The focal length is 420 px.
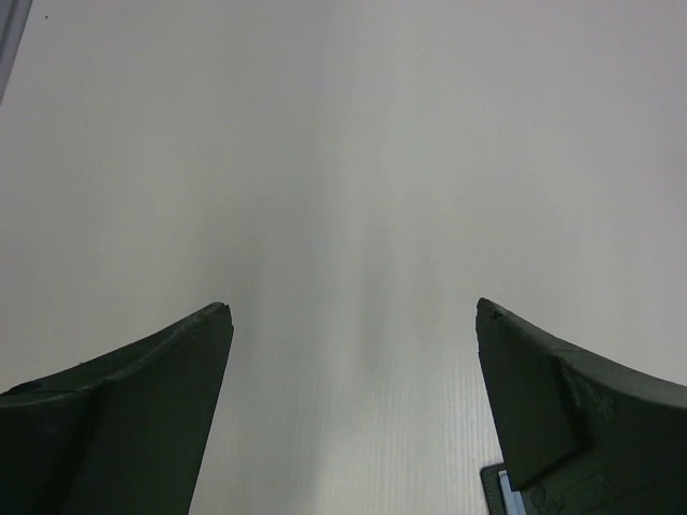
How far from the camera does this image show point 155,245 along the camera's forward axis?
0.339m

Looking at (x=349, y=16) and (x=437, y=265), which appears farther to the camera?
(x=349, y=16)

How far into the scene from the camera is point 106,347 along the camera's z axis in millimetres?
316

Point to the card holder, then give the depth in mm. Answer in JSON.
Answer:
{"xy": [495, 487], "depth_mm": 321}

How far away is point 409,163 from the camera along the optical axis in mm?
382

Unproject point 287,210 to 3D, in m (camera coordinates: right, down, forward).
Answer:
(-0.053, -0.040, 0.358)

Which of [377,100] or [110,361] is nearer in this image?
[110,361]

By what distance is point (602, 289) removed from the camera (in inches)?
14.66

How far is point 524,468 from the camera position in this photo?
10.6cm

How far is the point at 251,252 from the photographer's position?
346 mm

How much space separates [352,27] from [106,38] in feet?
0.753

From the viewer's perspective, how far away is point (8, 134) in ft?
1.142

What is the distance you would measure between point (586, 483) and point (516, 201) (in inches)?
13.36

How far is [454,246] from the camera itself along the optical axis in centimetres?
36.7

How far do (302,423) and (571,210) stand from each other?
0.305 meters

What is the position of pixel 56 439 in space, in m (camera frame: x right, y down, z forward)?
(-0.044, 0.027, 0.063)

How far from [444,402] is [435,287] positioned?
0.094 m
